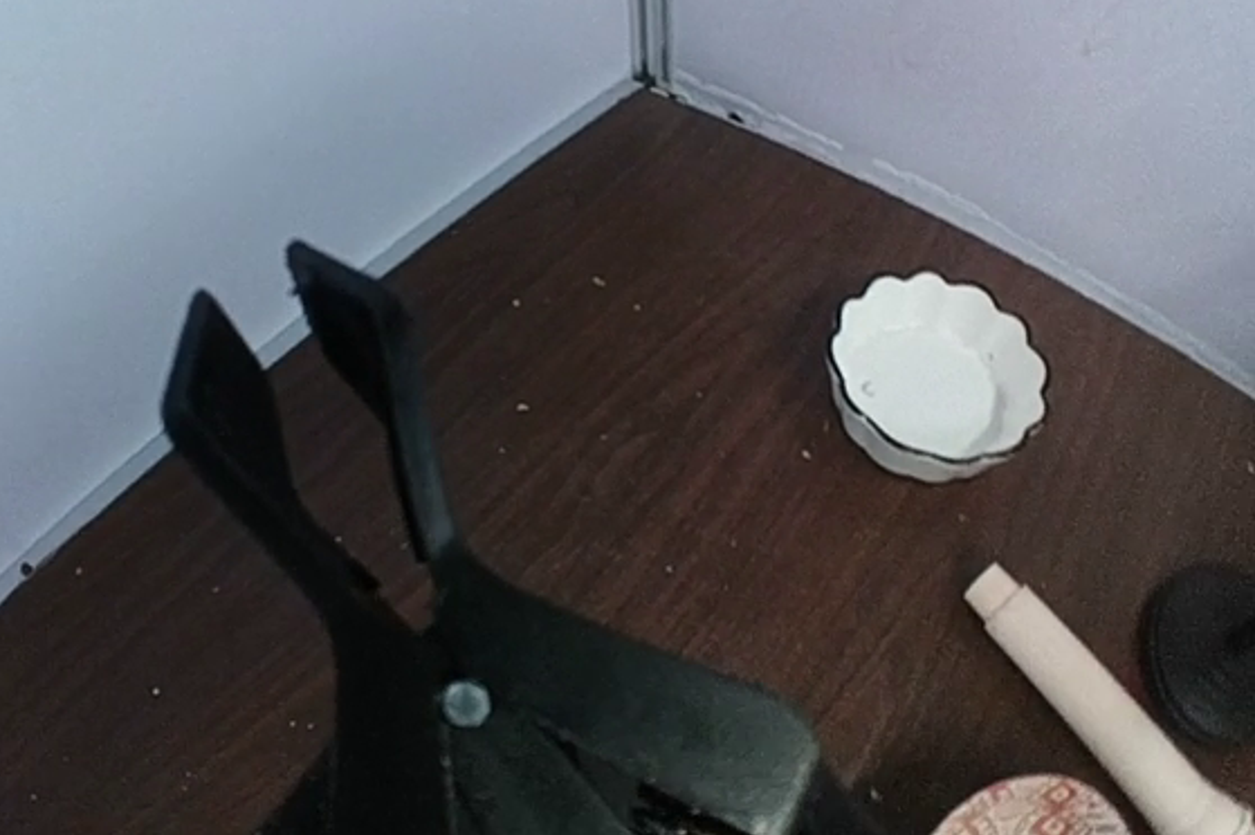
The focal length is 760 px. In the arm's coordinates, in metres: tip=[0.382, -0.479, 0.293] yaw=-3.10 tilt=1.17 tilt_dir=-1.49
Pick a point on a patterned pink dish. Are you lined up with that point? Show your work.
Patterned pink dish: at (1045, 809)
Spot straight below the gripper: (567, 724)
Gap right in the picture ≈ 0.192 m
Gap up in the picture ≈ -0.014 m
Picture right, in the arm's axes = (cos(yaw), sin(yaw)) = (cos(-3.10), sin(-3.10)) = (-0.999, -0.042)
Picture up, in the arm's axes = (-sin(yaw), cos(yaw)) = (0.042, -0.999)
Move = gap right × picture right + gap up × picture up = 0.192 × (-0.999, -0.042) + (-0.014) × (0.042, -0.999) = (-0.192, 0.006) m
New position = tip + move = (0.382, -0.479) + (-0.192, 0.006) = (0.190, -0.473) m
Distance to move = √((-0.192)² + 0.006²) = 0.192 m
Lined up (within 0.02 m)? 0.192 ≥ 0.02, so no
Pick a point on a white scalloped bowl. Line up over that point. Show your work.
White scalloped bowl: at (935, 371)
Spot straight below the gripper: (567, 724)
Gap right in the picture ≈ 0.207 m
Gap up in the picture ≈ 0.255 m
Picture right, in the arm's axes = (cos(yaw), sin(yaw)) = (cos(-3.10), sin(-3.10)) = (-0.999, -0.042)
Picture up, in the arm's axes = (-sin(yaw), cos(yaw)) = (0.042, -0.999)
Move = gap right × picture right + gap up × picture up = 0.207 × (-0.999, -0.042) + 0.255 × (0.042, -0.999) = (-0.196, -0.263) m
New position = tip + move = (0.382, -0.479) + (-0.196, -0.263) = (0.186, -0.742) m
Distance to move = √((-0.196)² + (-0.263)²) = 0.328 m
Lined up already (within 0.02 m)? 0.328 ≥ 0.02, so no
